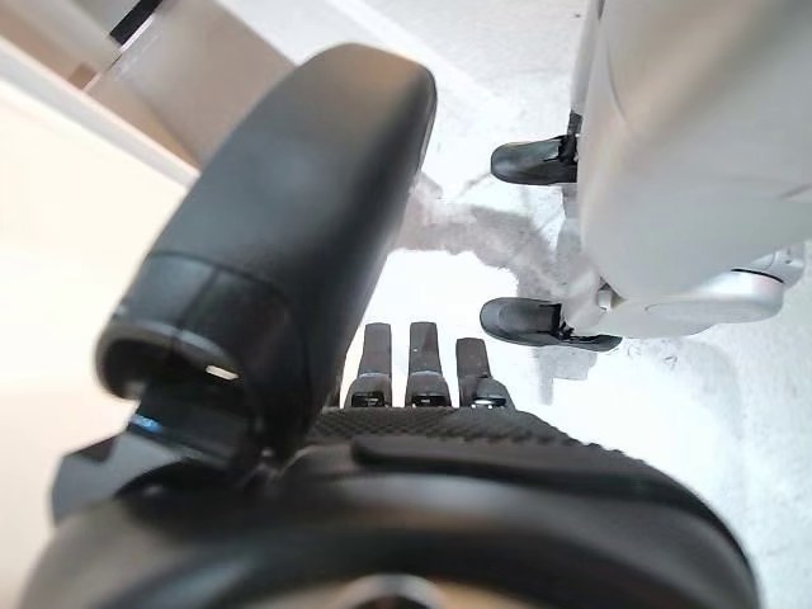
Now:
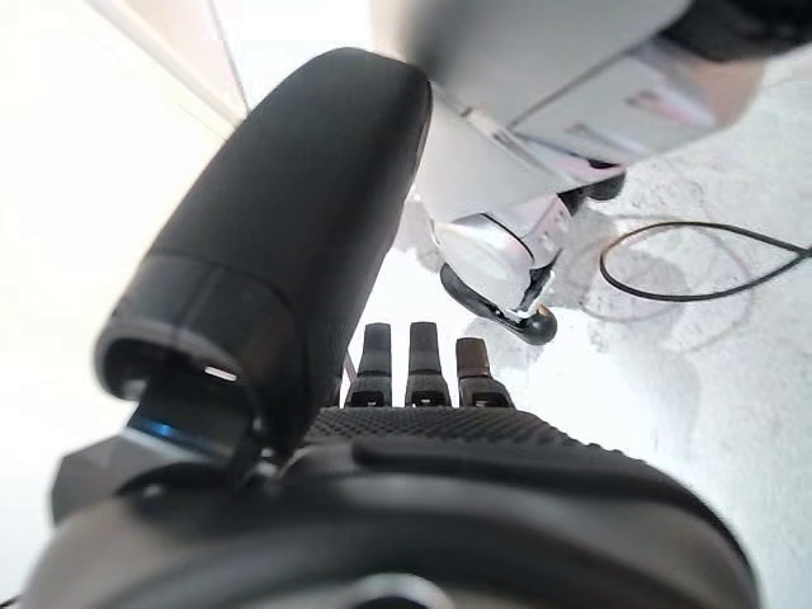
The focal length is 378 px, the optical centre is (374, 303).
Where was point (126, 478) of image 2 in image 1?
on the gripper
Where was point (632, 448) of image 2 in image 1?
[772, 405]
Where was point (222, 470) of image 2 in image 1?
on the gripper
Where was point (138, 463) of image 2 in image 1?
on the gripper
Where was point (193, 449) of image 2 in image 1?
on the gripper
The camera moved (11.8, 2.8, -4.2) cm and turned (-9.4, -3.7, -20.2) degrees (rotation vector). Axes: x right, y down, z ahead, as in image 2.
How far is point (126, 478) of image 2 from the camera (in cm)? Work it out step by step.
Match in image 1: it moves with the camera, so can't triangulate
Depth ≈ 4.7 cm
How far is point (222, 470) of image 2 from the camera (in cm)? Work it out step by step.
Match in image 1: it moves with the camera, so can't triangulate
Depth ≈ 4.8 cm
